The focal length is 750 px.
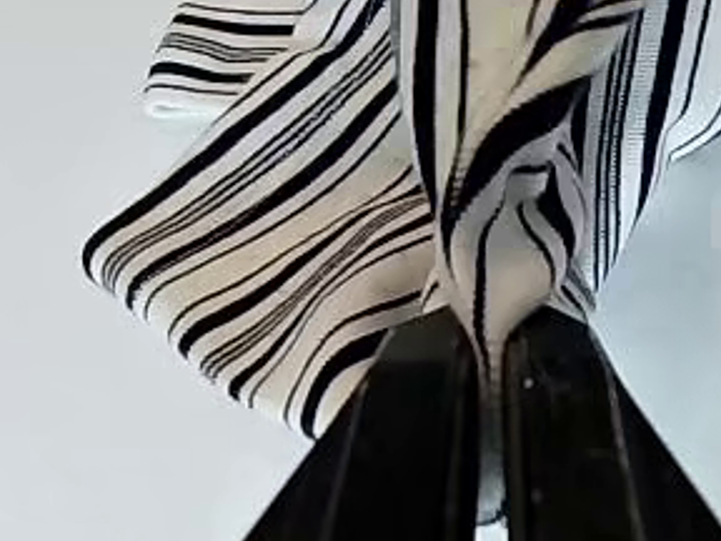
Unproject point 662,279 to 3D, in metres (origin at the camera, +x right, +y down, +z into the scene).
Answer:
(0.061, 0.002, 0.146)

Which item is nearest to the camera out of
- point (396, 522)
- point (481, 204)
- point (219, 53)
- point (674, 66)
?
point (396, 522)

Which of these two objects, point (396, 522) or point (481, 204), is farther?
point (481, 204)

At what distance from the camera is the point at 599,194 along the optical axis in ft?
0.364

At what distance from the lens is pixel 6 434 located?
0.238 metres

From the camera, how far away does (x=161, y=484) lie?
0.206 metres

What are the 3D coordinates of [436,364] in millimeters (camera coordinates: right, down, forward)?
(8, 9, 75)

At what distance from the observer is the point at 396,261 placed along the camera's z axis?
0.414ft

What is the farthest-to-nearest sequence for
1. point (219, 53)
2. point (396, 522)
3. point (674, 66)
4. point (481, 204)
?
point (219, 53)
point (674, 66)
point (481, 204)
point (396, 522)

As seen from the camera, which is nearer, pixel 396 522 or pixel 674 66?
pixel 396 522

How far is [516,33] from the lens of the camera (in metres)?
0.087

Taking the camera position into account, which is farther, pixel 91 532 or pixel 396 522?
pixel 91 532

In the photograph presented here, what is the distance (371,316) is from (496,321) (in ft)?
0.149

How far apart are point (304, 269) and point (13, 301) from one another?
0.147 metres

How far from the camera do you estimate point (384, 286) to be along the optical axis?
4.94 inches

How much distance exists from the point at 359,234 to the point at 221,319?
0.033 meters

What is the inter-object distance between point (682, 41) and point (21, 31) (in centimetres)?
24.2

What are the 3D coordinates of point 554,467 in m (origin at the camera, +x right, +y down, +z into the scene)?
(0.016, 0.017, 0.062)

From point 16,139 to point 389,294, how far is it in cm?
19.5

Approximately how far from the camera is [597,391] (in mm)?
68

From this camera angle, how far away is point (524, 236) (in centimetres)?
8.5

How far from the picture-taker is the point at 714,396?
0.445 ft
